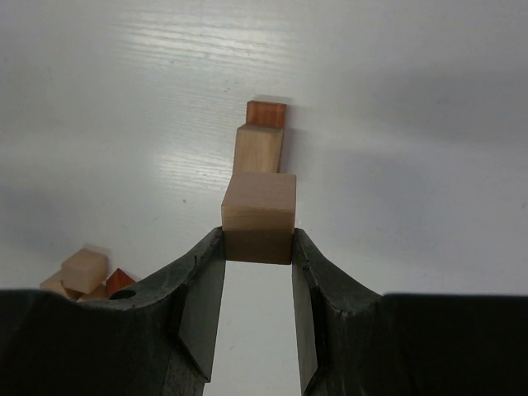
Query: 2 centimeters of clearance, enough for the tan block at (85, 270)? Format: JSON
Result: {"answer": false}
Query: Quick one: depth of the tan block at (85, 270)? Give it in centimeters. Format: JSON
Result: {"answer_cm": 32.3}
